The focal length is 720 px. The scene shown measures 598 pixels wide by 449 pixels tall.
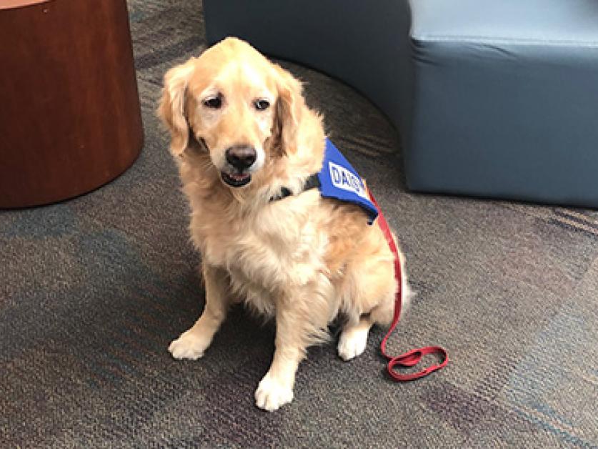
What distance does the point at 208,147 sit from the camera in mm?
1451

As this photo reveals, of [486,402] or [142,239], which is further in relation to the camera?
[142,239]

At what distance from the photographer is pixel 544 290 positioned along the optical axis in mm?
1967

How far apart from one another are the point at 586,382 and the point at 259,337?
0.80 meters

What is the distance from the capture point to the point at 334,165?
5.31 ft

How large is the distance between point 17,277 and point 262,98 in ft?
3.29

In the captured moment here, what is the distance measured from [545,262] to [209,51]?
119 cm

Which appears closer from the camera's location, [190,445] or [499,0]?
[190,445]

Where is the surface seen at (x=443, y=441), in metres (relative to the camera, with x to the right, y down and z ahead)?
(0.31, 0.47, 1.55)

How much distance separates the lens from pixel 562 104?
82.7 inches

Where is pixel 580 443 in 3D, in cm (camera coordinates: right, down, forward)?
(61, 48, 155)

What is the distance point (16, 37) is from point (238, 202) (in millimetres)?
900

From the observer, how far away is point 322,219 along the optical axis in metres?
1.59

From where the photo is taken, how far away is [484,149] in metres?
2.22

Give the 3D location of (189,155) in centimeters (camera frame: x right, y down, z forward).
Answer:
(-23, -15, 153)

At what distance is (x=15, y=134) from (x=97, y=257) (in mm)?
433

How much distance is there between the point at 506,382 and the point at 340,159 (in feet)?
2.16

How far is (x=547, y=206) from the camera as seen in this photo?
2.30 meters

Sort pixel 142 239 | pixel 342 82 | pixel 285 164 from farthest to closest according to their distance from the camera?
pixel 342 82, pixel 142 239, pixel 285 164

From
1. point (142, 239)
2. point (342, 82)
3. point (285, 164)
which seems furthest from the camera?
point (342, 82)

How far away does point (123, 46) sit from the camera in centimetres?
229

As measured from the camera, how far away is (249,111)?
140 centimetres

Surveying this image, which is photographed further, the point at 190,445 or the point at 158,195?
the point at 158,195
